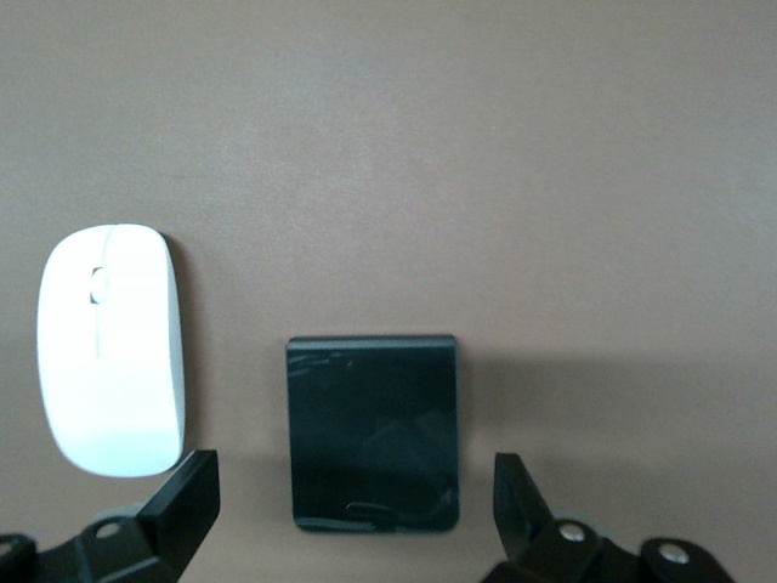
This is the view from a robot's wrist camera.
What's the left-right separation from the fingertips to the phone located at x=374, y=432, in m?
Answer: Right 0.004 metres
